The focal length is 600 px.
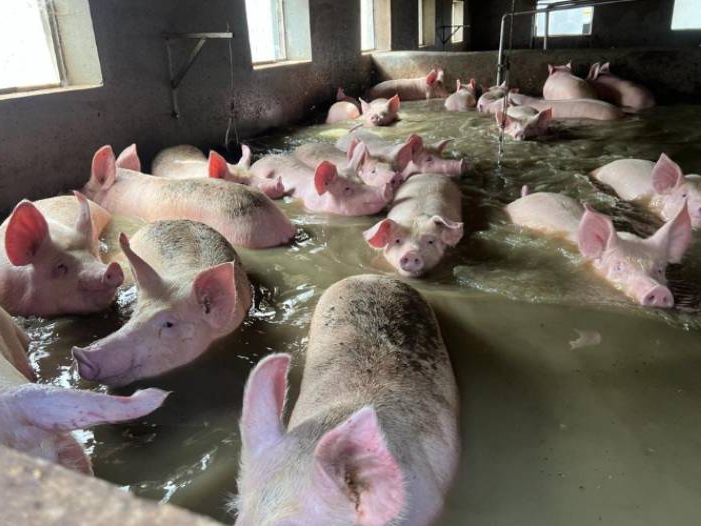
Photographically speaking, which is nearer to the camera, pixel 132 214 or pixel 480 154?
pixel 132 214

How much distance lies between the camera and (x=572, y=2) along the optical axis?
6885 millimetres

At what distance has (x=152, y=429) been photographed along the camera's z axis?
2424 mm

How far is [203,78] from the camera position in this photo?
687cm

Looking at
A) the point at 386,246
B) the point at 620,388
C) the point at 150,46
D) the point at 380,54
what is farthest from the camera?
the point at 380,54

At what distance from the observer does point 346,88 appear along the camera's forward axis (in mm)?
10687

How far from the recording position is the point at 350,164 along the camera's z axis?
5.50 meters

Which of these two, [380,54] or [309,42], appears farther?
[380,54]

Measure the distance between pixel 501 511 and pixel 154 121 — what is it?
17.9 feet

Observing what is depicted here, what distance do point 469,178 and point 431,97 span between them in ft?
17.4

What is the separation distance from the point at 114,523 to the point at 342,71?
1047 centimetres

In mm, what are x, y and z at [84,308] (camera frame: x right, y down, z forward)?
(-1491, 255, 3365)

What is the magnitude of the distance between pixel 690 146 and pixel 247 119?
540 centimetres

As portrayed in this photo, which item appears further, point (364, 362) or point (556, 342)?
point (556, 342)

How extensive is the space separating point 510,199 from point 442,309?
2.33m

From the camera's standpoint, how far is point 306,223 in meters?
4.99

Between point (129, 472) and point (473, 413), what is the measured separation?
1.35 metres

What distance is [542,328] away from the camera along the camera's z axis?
3.13m

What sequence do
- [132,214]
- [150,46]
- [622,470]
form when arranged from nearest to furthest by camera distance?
[622,470] → [132,214] → [150,46]

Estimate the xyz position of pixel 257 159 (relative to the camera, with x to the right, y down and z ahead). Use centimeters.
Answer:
(-108, -121, 701)

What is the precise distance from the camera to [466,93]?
9.84m

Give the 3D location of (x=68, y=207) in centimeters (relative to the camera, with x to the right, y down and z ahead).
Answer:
(-207, -41, 441)

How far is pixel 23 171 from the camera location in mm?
4864
